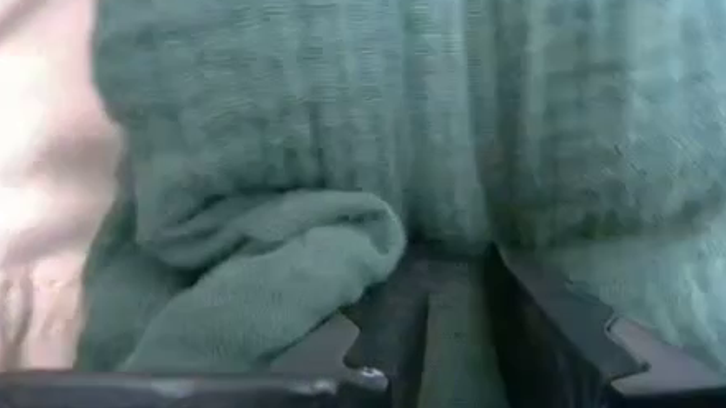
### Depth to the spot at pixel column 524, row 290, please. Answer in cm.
around 8.0 centimetres

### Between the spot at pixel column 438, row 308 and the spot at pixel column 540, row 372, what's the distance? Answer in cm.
around 2.5 centimetres

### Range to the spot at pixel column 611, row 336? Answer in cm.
around 6.5 centimetres

